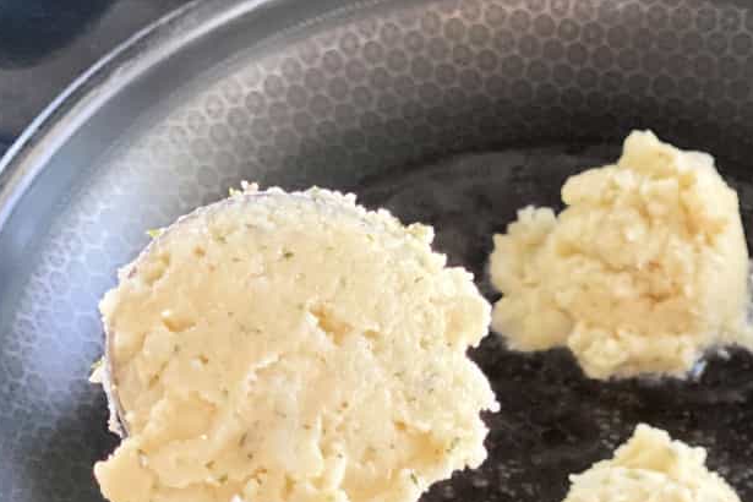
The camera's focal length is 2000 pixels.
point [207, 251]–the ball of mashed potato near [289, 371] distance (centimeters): 2.8
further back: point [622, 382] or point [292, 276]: point [622, 382]
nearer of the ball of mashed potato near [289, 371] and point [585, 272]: ball of mashed potato near [289, 371]
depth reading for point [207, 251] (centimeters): 37.0
